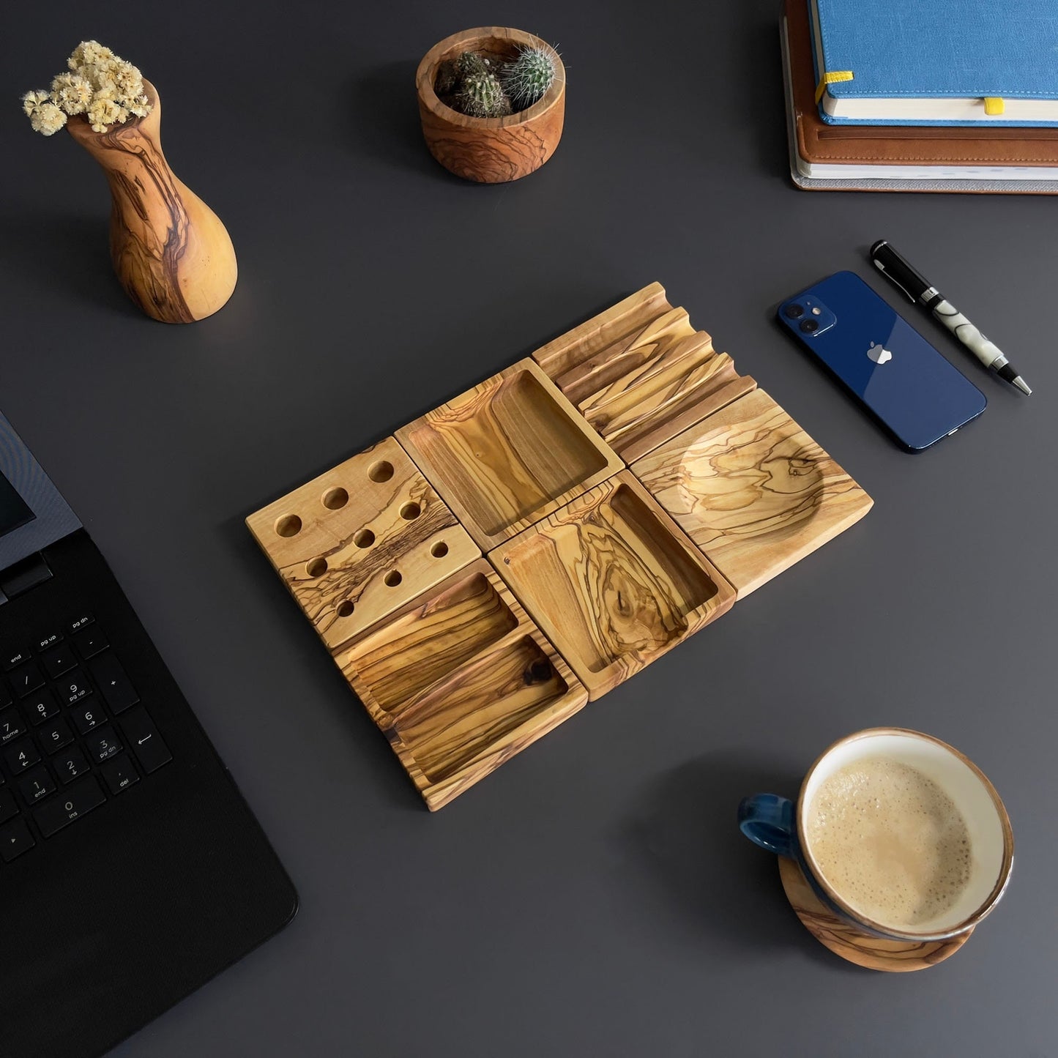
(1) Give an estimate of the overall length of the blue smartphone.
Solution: Probably 13.6 cm.
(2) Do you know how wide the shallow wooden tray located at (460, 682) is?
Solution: I'd estimate 11.0 cm.
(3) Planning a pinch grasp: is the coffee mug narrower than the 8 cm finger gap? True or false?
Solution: False
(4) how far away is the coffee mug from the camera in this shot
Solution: The coffee mug sits about 82.4 cm away.
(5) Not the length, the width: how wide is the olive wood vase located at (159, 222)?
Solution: The olive wood vase located at (159, 222): about 6.5 cm.
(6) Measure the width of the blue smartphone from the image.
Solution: Something like 5.8 cm.
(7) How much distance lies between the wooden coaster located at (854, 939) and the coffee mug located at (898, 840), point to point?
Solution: 6.0 cm
